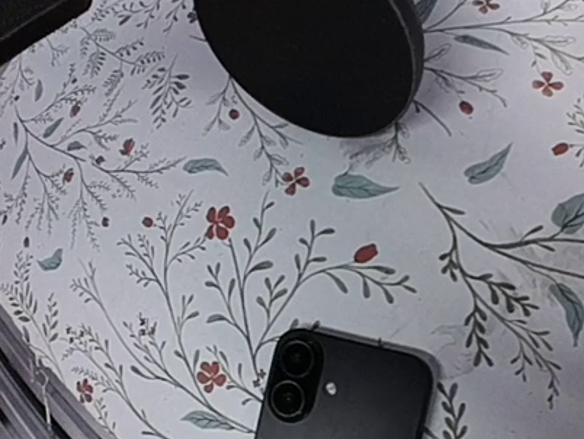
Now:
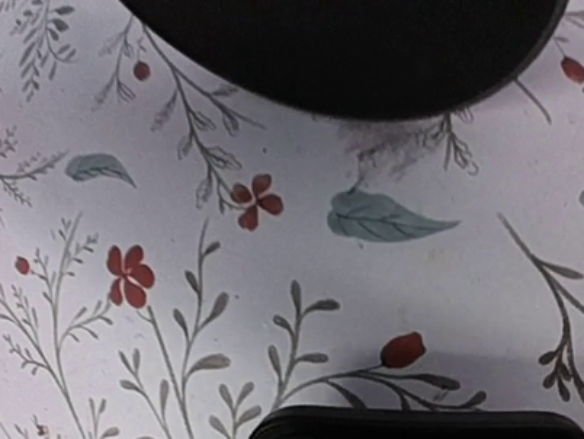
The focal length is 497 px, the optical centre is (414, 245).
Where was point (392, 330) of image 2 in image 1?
[361, 243]
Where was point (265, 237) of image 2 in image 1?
[298, 198]
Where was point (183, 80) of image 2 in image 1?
[259, 120]
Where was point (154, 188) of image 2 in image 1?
[239, 175]
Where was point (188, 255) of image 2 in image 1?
[255, 209]
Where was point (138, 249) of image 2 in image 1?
[227, 208]
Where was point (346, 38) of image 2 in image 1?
[338, 93]
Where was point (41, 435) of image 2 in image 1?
[142, 325]
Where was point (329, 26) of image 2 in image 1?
[330, 87]
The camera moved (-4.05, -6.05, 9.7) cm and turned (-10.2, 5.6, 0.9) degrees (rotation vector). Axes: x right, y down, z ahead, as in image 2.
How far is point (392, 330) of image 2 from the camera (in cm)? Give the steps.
Same point in image 1: (361, 243)
Lens distortion: small
With the camera's turn undone = (361, 243) rotated by (10.2, -5.6, -0.9) degrees = (309, 154)
Disparity in y = 154 - 330 = -176 px
Pixels from centre = 154 - 245 = -91 px
Depth = (focal length × move down - pixels from centre × move ahead) / disparity = (497 × (-6.05) - (-91) × 9.7) / (-176) = (-3006.85 - (-882.7)) / (-176) = -2124.15 / (-176) = 12.1 cm
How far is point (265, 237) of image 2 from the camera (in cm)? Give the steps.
Same point in image 1: (298, 198)
Lens distortion: small
With the camera's turn undone = (298, 198) rotated by (10.2, -5.6, -0.9) degrees = (239, 106)
Disparity in y = 106 - 237 = -131 px
Pixels from centre = 106 - 245 = -139 px
Depth = (focal length × move down - pixels from centre × move ahead) / disparity = (497 × (-6.05) - (-139) × 9.7) / (-131) = (-3006.85 - (-1348.3)) / (-131) = -1658.55 / (-131) = 12.7 cm
